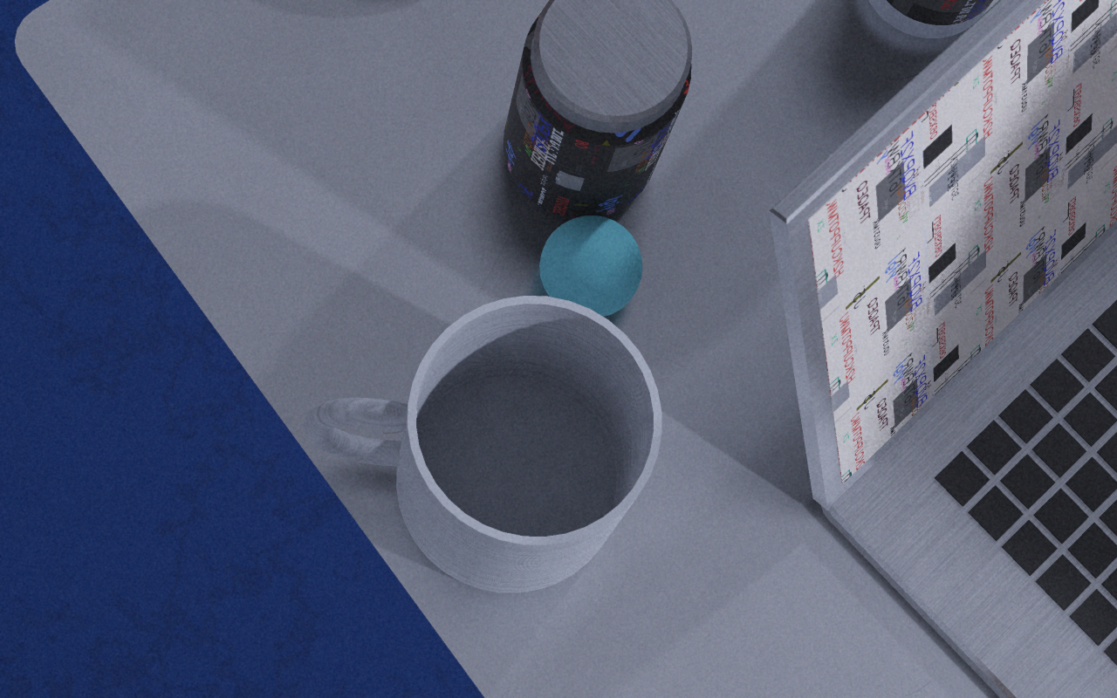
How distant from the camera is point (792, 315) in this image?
81.5 cm

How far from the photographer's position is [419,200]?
96.7 centimetres

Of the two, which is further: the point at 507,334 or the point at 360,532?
the point at 360,532

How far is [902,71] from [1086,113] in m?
0.135

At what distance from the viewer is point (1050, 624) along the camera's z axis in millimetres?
937

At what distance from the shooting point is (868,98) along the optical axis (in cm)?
99.8

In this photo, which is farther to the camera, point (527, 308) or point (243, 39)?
point (243, 39)

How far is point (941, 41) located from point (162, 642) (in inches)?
37.22

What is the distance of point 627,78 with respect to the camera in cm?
86.5

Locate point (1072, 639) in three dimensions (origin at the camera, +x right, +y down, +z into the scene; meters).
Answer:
(0.204, 0.115, 0.936)

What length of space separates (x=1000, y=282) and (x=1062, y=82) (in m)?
0.103

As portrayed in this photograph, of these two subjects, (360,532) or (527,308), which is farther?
(360,532)

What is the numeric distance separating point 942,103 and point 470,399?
0.248 m

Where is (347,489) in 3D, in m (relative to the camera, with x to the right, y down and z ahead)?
(-0.083, 0.055, 0.934)

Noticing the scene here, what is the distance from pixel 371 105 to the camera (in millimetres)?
975

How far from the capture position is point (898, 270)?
84.5cm

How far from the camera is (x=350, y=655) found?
176.9cm
